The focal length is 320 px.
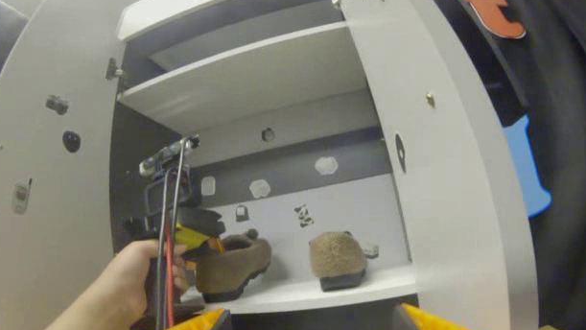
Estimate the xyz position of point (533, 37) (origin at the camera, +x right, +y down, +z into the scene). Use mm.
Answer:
(731, -471, 656)

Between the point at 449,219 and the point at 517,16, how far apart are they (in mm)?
1005

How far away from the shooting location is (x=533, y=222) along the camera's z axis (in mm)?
579

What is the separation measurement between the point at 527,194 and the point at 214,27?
2.866ft

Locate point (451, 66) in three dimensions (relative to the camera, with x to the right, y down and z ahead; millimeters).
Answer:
(72, -53, 123)

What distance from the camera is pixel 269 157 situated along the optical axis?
2.319ft

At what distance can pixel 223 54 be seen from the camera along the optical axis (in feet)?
1.695

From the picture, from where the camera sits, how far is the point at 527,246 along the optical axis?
9.6 centimetres

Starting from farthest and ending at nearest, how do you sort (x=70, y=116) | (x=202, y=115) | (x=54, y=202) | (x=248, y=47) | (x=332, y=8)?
(x=202, y=115) → (x=332, y=8) → (x=248, y=47) → (x=70, y=116) → (x=54, y=202)

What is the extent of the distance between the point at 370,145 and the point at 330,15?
0.358m

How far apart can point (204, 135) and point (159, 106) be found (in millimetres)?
166

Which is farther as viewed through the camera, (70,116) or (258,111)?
(258,111)

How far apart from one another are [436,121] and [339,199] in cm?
49.1

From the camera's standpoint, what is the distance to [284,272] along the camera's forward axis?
623mm

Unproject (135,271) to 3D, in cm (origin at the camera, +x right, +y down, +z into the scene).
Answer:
(-17.1, 12.6, 27.9)

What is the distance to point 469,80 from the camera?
119mm

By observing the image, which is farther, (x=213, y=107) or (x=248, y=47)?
(x=213, y=107)

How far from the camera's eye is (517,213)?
100mm

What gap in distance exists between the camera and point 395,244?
576 mm

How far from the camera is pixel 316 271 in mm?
373

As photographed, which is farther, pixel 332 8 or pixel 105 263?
pixel 332 8

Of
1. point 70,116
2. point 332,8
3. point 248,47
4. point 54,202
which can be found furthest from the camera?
point 332,8

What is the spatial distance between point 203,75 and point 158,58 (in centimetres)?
24.5
